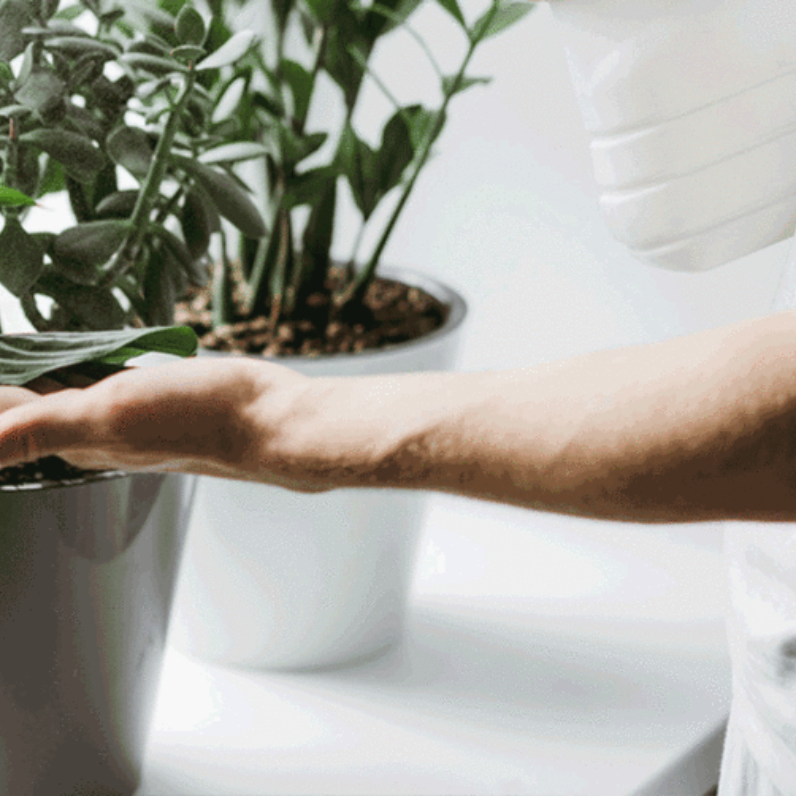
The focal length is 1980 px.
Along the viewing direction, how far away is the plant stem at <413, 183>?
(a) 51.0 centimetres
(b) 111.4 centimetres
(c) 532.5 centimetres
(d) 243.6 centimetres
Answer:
(b)
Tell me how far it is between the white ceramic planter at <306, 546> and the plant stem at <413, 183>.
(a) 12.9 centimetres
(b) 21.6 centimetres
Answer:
(b)
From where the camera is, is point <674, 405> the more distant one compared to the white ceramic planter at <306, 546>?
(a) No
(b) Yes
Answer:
(a)
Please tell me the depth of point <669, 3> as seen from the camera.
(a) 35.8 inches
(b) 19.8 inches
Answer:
(a)
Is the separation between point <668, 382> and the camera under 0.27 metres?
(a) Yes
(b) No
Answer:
(b)
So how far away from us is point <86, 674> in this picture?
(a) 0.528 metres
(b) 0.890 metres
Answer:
(b)
